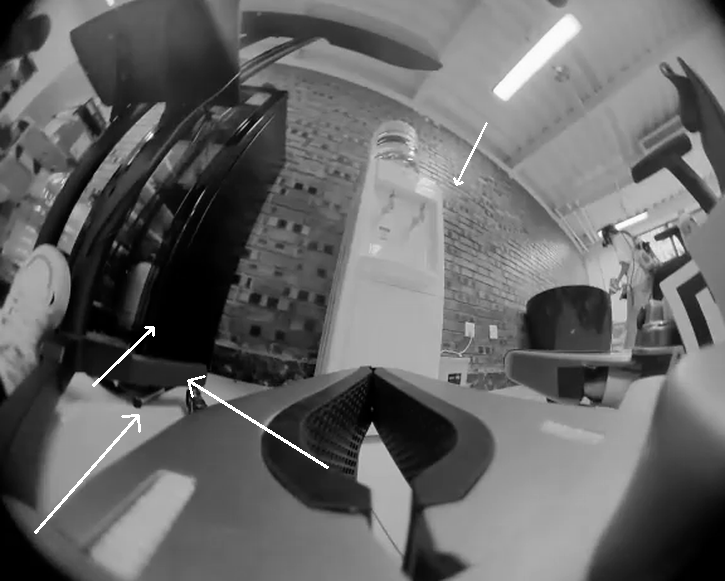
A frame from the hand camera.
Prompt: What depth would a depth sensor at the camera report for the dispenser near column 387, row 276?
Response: Around 46 centimetres.

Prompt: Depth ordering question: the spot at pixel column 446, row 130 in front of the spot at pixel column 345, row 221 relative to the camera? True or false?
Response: false

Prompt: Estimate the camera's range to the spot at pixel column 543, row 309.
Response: Looks like 110 centimetres.

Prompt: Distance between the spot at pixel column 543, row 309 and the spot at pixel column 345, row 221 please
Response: I'd say 154 centimetres.

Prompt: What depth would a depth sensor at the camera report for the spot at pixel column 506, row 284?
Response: Roughly 126 centimetres from the viewpoint.

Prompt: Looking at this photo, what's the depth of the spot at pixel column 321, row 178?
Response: Its depth is about 90 centimetres.

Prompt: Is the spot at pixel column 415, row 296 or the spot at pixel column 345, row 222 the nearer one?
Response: It looks like the spot at pixel column 415, row 296 is nearer.

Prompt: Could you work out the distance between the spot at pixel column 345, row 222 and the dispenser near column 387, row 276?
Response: The distance is about 55 centimetres.

